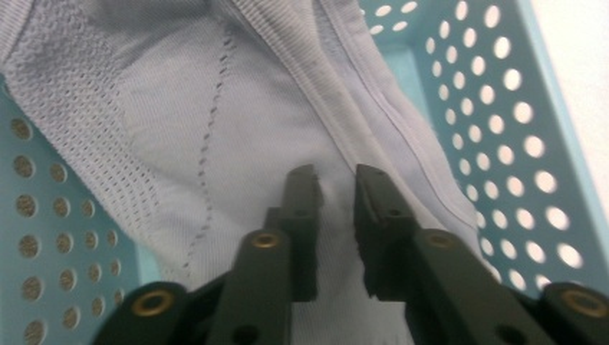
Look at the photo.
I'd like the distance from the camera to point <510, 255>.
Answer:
0.151 m
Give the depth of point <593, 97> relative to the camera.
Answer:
0.213 m
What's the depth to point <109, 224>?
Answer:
0.158 m
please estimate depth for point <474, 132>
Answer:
0.160 m
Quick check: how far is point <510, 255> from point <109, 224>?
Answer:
0.200 m
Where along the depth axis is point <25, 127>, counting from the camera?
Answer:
0.114 m
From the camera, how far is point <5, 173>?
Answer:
0.108 m
